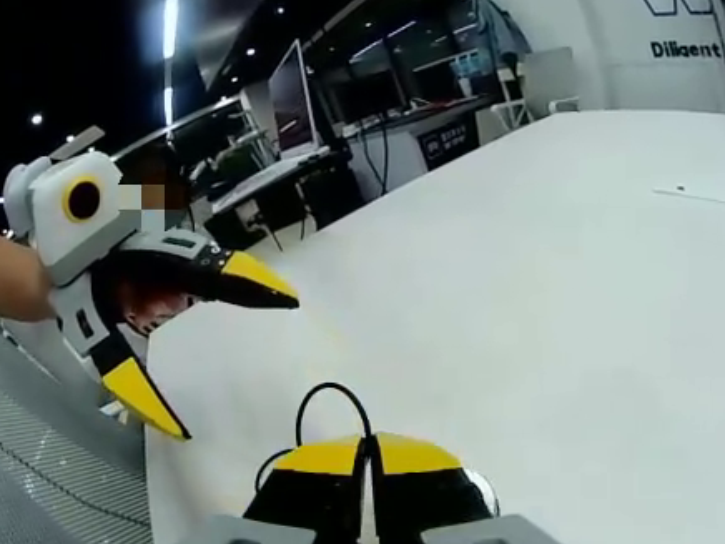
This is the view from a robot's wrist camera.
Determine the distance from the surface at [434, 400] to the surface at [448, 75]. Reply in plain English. It's about 315.4 cm.
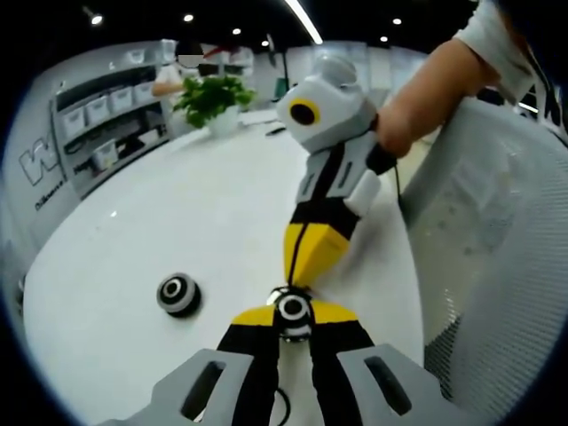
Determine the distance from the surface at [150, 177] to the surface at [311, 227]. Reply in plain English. It's about 56.3 cm.
